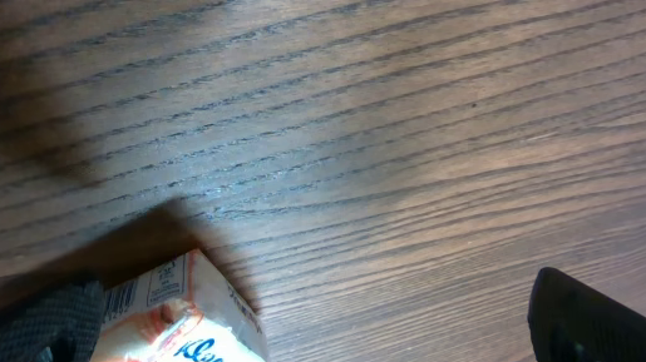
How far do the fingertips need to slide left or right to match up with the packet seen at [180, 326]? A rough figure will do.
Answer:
Approximately 0.03 m left.
